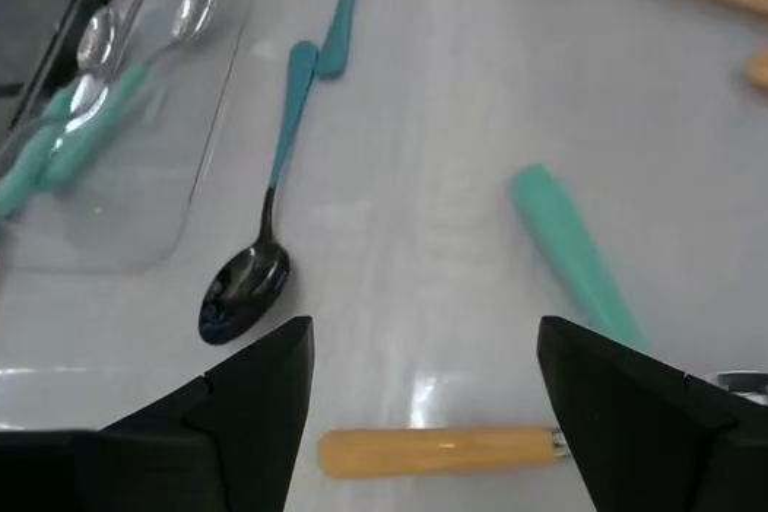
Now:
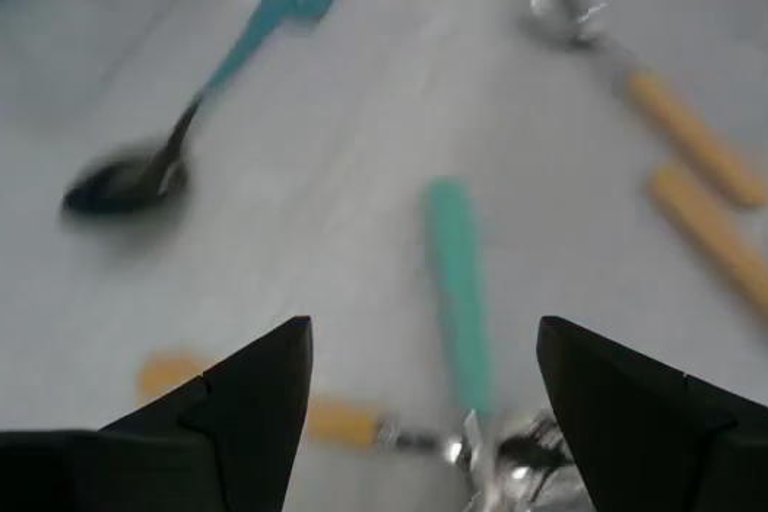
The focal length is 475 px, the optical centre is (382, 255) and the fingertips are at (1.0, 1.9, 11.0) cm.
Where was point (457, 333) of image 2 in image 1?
[593, 314]
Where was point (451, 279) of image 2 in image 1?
[568, 262]
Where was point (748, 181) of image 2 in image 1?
out of view
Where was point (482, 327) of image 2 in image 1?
[618, 298]
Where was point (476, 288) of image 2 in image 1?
[597, 260]
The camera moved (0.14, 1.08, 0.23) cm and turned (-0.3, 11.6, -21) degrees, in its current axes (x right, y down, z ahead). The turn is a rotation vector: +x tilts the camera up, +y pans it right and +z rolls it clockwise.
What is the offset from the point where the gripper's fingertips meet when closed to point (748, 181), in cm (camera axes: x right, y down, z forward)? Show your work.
Same point in image 1: out of view, so can't triangulate
Depth: about 24.6 cm
Right of the camera: about 19.2 cm
Down from the camera: about -3.9 cm
Offset = (right, down, depth) - fingertips = (19.2, -3.9, 24.6) - (1.0, 1.9, 11.0) = (18.2, -5.8, 13.6) cm
Between the fingers? no
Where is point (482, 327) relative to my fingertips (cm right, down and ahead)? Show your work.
Same point in image 1: (618, 298)
Lens distortion: small
Without the rotation = (618, 298) rotated by (0.3, -11.6, 21) degrees = (482, 352)
Parallax in y = 352 - 327 = 25 px
Pixels from centre = 352 - 255 = 97 px
Depth = (focal length * move down - pixels from centre * move ahead) / parallax = (475 * 1.08 - 97 * 0.23) / 25 = (513 - 22.31) / 25 = 490.69 / 25 = 19.6 cm
Right of the camera = (x - centre x) * depth / focal length = (482 - 382) * 19.6 / 475 = 4.1 cm
Down from the camera = (y - centre y) * depth / focal length = (327 - 255) * 19.6 / 475 = 3.0 cm
Offset = (right, down, depth) - fingertips = (4.1, 3.0, 19.6) - (1.0, 1.9, 11.0) = (3.1, 1.1, 8.6) cm
Between the fingers? no
